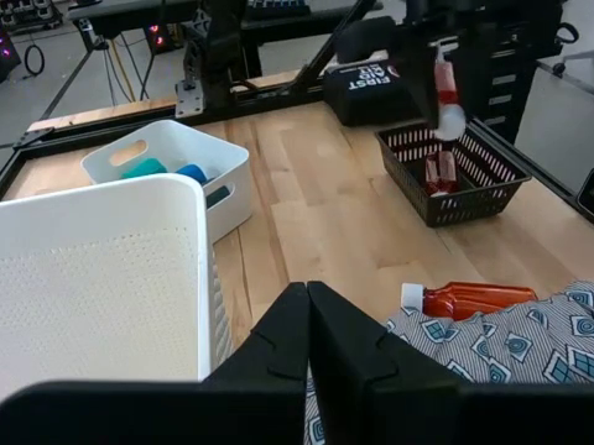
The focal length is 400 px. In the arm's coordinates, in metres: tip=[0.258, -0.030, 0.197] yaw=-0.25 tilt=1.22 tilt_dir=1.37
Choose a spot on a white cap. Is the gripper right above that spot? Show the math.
White cap: at (453, 122)
Going straight down, the gripper lands: below the picture
Gap right in the picture ≈ 0.146 m
Gap up in the picture ≈ 0.275 m
Picture right, in the arm's axes = (cos(yaw), sin(yaw)) = (cos(-0.25), sin(-0.25)) = (0.969, -0.247)
Picture up, in the arm's axes = (-sin(yaw), cos(yaw)) = (0.247, 0.969)
Move = gap right × picture right + gap up × picture up = 0.146 × (0.969, -0.247) + 0.275 × (0.247, 0.969) = (0.209, 0.230) m
Goal = tip + move = (0.258, -0.030) + (0.209, 0.230) = (0.467, 0.200) m
Length of the move = √(0.209² + 0.230²) = 0.311 m
Lined up (within 0.02 m)? 0.311 ≥ 0.02, so no
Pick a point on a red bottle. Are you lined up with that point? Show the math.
Red bottle: at (453, 302)
Going straight down, the gripper lands: below the picture
Gap right in the picture ≈ 0.117 m
Gap up in the picture ≈ 0.145 m
Picture right, in the arm's axes = (cos(yaw), sin(yaw)) = (cos(-0.25), sin(-0.25)) = (0.969, -0.247)
Picture up, in the arm's axes = (-sin(yaw), cos(yaw)) = (0.247, 0.969)
Move = gap right × picture right + gap up × picture up = 0.117 × (0.969, -0.247) + 0.145 × (0.247, 0.969) = (0.149, 0.112) m
Goal = tip + move = (0.258, -0.030) + (0.149, 0.112) = (0.407, 0.082) m
Length of the move = √(0.149² + 0.112²) = 0.186 m
Lined up (within 0.02 m)? 0.186 ≥ 0.02, so no
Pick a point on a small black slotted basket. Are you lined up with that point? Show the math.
Small black slotted basket: at (491, 195)
Going straight down, the gripper lands: below the picture
Gap right in the picture ≈ 0.198 m
Gap up in the picture ≈ 0.272 m
Picture right, in the arm's axes = (cos(yaw), sin(yaw)) = (cos(-0.25), sin(-0.25)) = (0.969, -0.247)
Picture up, in the arm's axes = (-sin(yaw), cos(yaw)) = (0.247, 0.969)
Move = gap right × picture right + gap up × picture up = 0.198 × (0.969, -0.247) + 0.272 × (0.247, 0.969) = (0.259, 0.215) m
Goal = tip + move = (0.258, -0.030) + (0.259, 0.215) = (0.517, 0.185) m
Length of the move = √(0.259² + 0.215²) = 0.337 m
Lined up (within 0.02 m)? 0.337 ≥ 0.02, so no
